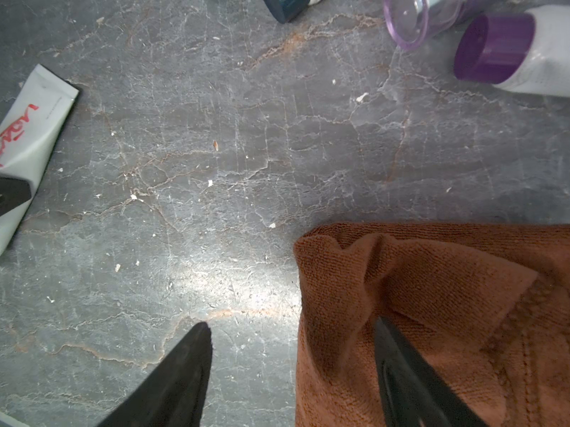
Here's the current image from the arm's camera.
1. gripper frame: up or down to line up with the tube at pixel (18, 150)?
Move up.
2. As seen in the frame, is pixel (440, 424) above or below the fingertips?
In the frame, pixel (440, 424) is below the fingertips.
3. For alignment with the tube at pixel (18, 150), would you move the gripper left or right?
Left, as far as I can tell.
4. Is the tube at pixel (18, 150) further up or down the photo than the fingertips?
The tube at pixel (18, 150) is further up in the photo.
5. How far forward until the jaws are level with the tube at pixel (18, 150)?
That'd be 12.4 centimeters.
